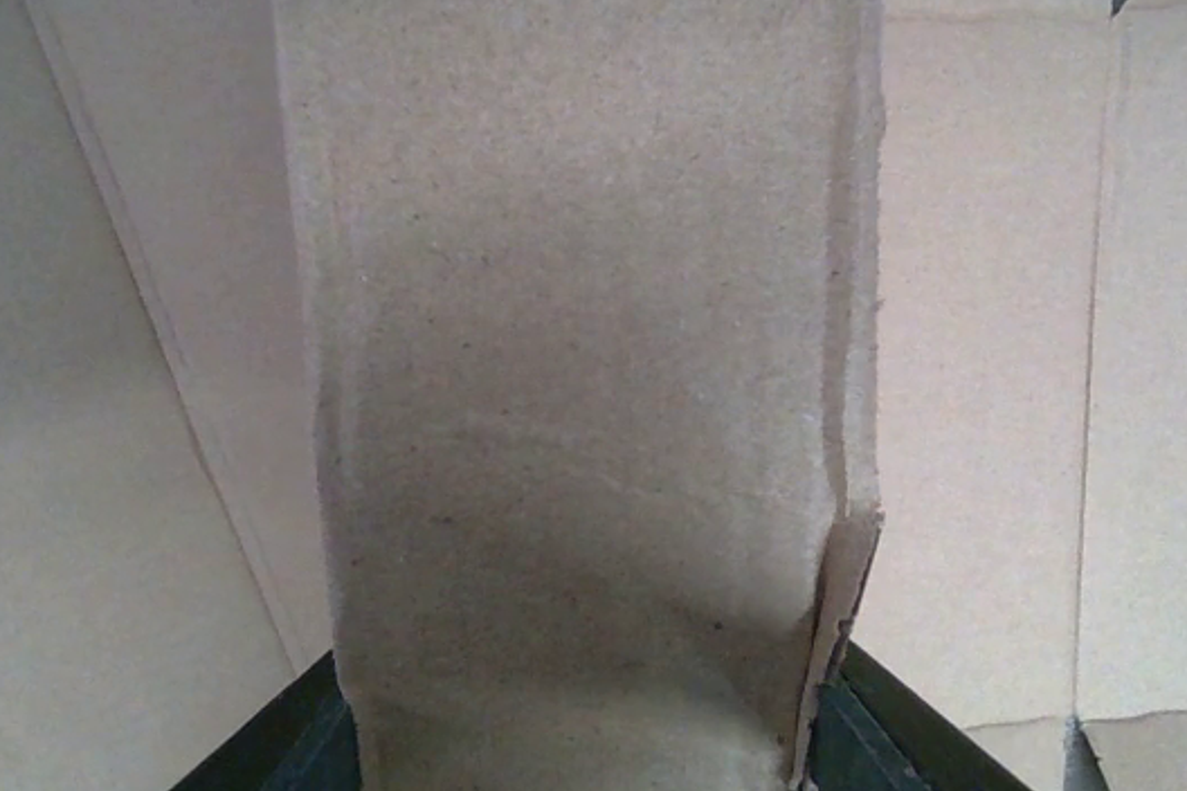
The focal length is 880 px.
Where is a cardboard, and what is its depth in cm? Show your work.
Position in the image: (576, 41)
Edges: (310, 354), (867, 350)
Size in pixels = √((867 − 310)² + (354 − 350)²) = 557 px
Physical size ≈ 4.5 cm
Distance = focal length × physical size ÷ size in pixels = 880 × 4.5 ÷ 557 = 7.1 cm
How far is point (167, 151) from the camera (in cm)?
17.7
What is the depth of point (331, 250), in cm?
6.7
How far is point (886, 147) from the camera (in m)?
0.21
